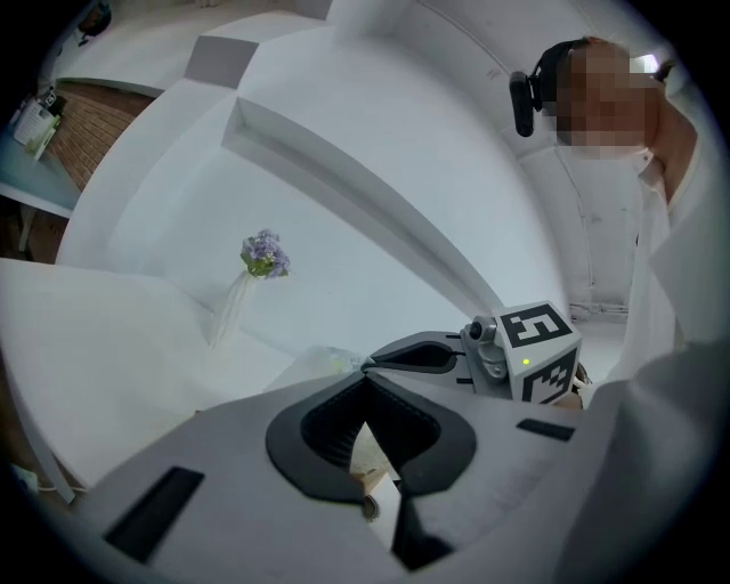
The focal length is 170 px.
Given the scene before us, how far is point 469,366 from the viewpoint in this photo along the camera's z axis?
13.9 cm

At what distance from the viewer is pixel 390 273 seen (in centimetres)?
76.4

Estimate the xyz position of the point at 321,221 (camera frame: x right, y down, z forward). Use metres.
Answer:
(-0.171, -0.272, 0.646)

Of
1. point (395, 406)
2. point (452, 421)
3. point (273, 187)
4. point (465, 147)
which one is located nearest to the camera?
point (452, 421)

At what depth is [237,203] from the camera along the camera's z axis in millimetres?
527

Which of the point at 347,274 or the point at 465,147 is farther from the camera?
the point at 465,147

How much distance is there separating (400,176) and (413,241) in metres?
0.310

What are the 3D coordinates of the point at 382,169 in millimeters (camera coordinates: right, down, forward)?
(69, -458, 571)

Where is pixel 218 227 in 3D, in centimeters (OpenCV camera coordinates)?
(-54.0, -23.3, 50.6)

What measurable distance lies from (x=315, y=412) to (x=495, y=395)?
0.142 m

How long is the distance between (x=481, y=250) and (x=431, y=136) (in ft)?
2.160

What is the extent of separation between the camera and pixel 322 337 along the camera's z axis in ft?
2.154

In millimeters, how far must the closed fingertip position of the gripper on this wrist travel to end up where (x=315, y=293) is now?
571

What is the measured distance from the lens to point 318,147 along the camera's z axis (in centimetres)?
53.3

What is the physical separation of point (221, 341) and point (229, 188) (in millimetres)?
573

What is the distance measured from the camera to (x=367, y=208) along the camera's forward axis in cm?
71.7

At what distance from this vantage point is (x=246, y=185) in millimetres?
535

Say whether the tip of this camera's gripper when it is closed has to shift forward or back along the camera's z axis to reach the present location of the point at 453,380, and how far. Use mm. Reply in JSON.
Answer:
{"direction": "forward", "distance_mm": 19}

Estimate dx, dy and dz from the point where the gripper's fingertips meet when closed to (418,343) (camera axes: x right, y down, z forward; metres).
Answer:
(0.053, 0.007, 0.075)

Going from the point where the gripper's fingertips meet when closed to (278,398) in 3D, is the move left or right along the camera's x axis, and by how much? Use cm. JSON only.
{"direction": "left", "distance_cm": 4.9}

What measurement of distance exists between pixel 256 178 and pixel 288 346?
0.674m

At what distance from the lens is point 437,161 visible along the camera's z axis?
0.686 metres

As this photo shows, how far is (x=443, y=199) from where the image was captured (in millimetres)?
687

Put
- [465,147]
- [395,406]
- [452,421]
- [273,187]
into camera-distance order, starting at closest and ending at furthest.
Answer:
[452,421], [395,406], [273,187], [465,147]

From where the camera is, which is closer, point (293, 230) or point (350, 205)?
point (293, 230)

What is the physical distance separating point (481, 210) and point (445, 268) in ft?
1.337

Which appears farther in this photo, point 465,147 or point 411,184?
point 465,147
